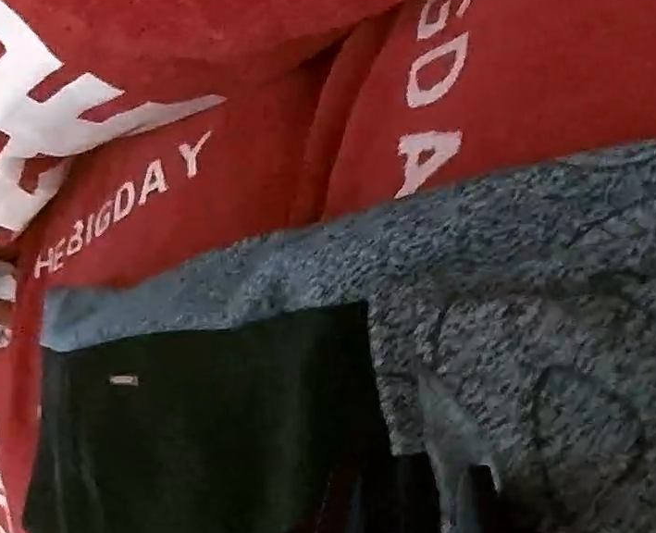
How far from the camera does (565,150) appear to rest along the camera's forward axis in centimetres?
15.9

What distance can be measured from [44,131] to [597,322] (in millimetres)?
335

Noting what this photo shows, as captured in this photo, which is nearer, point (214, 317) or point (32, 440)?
point (214, 317)

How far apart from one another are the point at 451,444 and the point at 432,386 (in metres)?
0.014

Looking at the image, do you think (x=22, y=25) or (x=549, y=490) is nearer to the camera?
(x=549, y=490)

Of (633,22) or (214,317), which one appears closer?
(633,22)

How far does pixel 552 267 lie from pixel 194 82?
22.3cm

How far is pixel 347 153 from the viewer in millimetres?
248

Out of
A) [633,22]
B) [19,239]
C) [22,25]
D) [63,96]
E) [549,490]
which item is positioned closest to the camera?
[549,490]

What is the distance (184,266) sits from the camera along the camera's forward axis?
0.809ft

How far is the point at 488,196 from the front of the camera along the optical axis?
139mm

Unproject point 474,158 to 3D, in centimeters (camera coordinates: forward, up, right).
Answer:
(18.5, 3.7, 4.8)

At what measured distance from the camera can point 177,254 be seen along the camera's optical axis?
32.7 cm

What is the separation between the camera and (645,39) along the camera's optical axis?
14.3cm

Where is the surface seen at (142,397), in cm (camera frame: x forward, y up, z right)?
(27.3, -6.3, -9.5)

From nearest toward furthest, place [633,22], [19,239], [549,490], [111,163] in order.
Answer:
[549,490] → [633,22] → [111,163] → [19,239]

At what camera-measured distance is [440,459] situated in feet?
0.404

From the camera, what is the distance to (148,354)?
0.272m

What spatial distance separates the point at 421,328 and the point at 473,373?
0.74 inches

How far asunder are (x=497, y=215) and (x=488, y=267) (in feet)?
0.047

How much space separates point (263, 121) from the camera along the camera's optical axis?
1.008 ft

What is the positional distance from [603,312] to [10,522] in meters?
0.698

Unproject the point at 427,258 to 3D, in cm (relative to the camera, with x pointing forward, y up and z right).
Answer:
(14.9, 0.2, 2.6)
